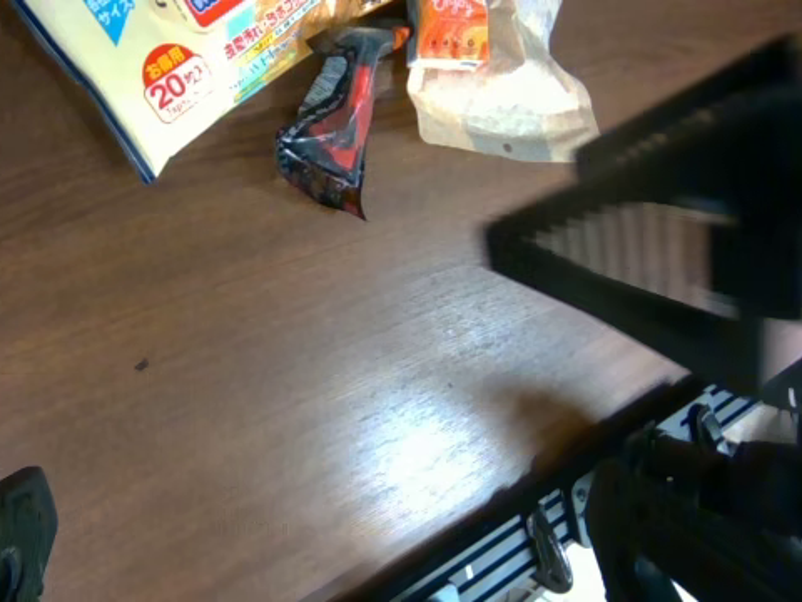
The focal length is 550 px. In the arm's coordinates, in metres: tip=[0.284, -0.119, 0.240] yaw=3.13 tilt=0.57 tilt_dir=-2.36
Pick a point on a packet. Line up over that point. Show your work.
Packet: at (172, 59)
Where the gripper would land: (146, 332)
Gap right in the image ≈ 0.010 m
Gap up in the image ≈ 0.150 m
Image right, in the arm's axes = (cos(yaw), sin(yaw)) = (cos(3.13), sin(3.13)) = (-1.000, 0.012)
Image up, in the arm's axes = (-sin(yaw), cos(yaw)) = (-0.012, -1.000)
Move = gap right · image right + gap up · image up = 0.010 · (-1.000, 0.012) + 0.150 · (-0.012, -1.000) = (-0.012, -0.150) m
Target = tip + move = (0.284, -0.119) + (-0.012, -0.150) = (0.272, -0.269) m
Length of the move = √((-0.012)² + (-0.150)²) = 0.150 m
Already lined up (within 0.02 m)? 0.150 ≥ 0.02, so no
